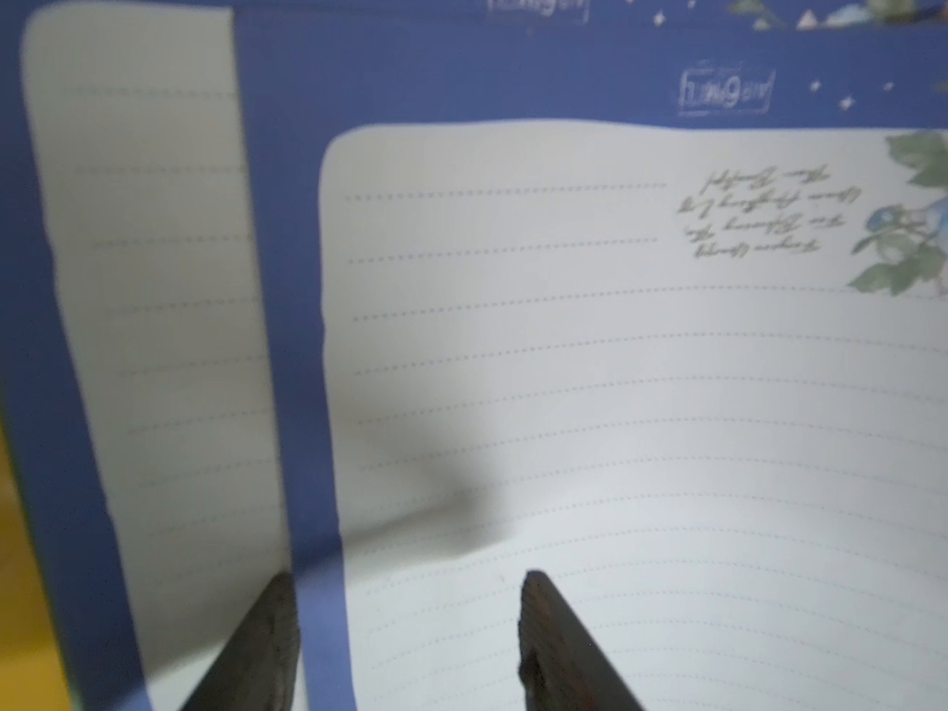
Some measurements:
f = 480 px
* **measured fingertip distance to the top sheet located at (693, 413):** 3 in.
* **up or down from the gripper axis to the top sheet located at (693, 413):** Up.
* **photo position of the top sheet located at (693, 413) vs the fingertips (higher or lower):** Higher.
